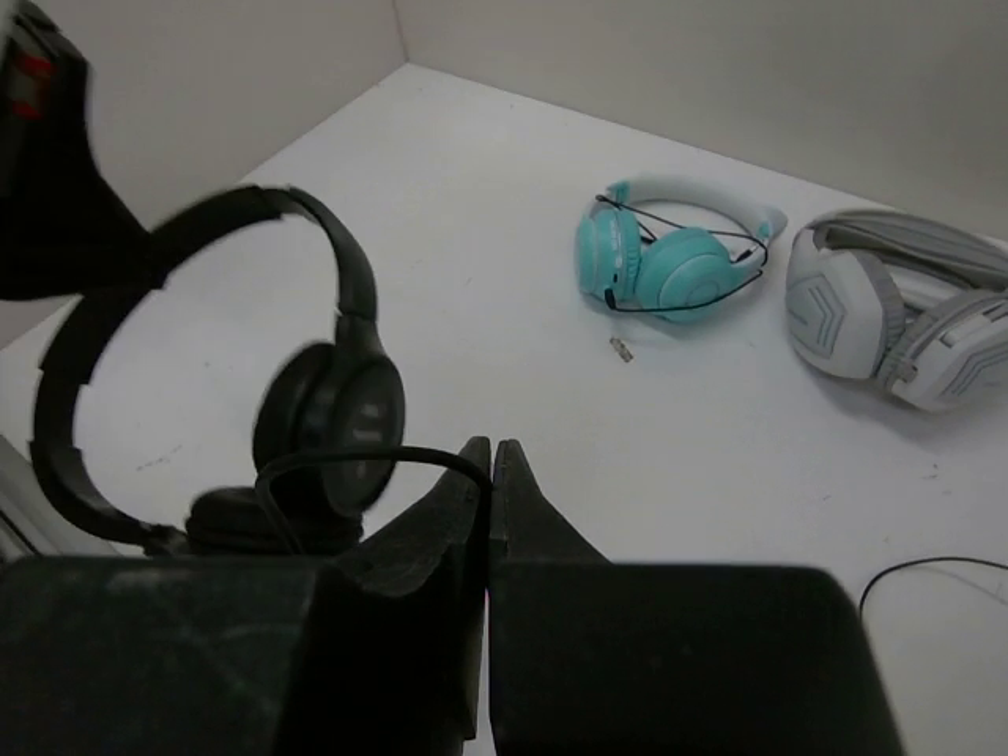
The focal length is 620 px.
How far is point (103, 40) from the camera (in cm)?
59.8
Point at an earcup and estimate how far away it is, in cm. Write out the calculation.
Location: (607, 248)
Edge pixels: (607, 208), (607, 289)
Size in pixels = 289 − 208 = 81 px
Physical size ≈ 7.5 cm
Depth = focal length × physical size ÷ size in pixels = 620 × 7.5 ÷ 81 = 57.4 cm
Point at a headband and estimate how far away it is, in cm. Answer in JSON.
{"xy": [71, 358], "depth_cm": 27.8}
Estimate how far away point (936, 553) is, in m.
0.425
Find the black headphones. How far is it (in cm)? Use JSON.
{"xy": [337, 397], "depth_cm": 23.4}
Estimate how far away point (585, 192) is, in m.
0.691
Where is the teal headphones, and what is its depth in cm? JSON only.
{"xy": [684, 271], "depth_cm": 51.4}
